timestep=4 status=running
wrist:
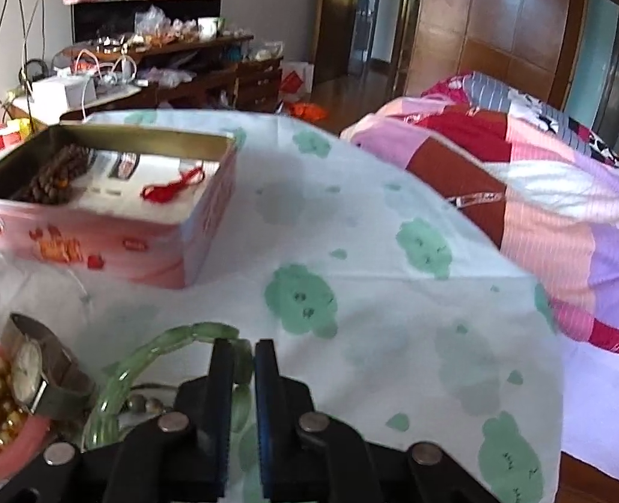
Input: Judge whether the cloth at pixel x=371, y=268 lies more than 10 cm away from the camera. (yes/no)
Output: Yes.
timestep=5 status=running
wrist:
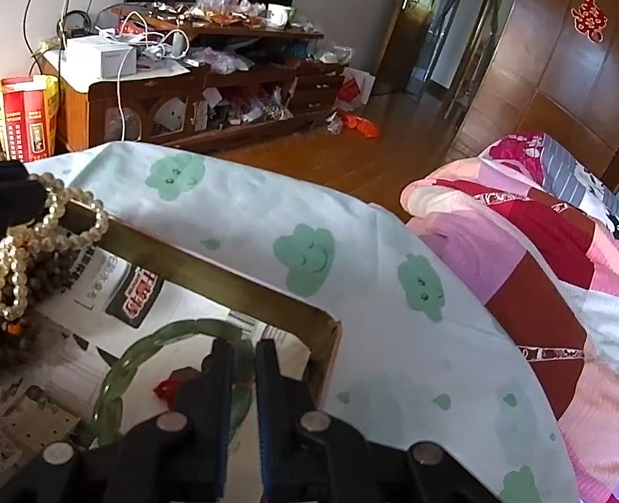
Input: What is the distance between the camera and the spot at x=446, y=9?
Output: Approx. 320.7 cm.
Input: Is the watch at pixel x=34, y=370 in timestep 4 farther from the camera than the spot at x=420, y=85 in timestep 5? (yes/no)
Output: No.
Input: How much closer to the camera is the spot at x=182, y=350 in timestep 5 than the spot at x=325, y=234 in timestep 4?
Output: 11.2 cm.
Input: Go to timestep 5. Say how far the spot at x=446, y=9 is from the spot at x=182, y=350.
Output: Approx. 436.5 cm.
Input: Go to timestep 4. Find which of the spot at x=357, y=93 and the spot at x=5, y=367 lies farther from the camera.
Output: The spot at x=357, y=93.
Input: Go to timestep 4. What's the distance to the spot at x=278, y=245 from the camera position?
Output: Approx. 26.8 cm.
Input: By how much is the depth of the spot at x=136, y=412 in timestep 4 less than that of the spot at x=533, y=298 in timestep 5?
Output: 27.8 cm.
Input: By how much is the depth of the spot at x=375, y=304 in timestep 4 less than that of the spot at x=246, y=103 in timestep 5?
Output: 126.9 cm.
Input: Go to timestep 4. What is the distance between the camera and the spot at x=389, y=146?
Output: Approx. 59.7 cm.
